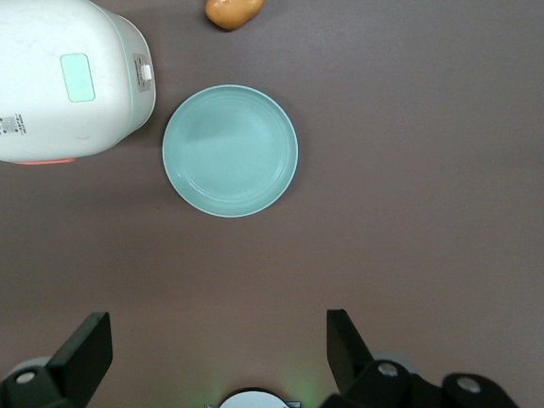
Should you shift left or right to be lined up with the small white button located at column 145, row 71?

left

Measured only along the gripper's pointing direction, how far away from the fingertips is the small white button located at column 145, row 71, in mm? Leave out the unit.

309

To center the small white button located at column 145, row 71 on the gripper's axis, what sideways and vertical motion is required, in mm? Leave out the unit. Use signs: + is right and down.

[-114, -149]

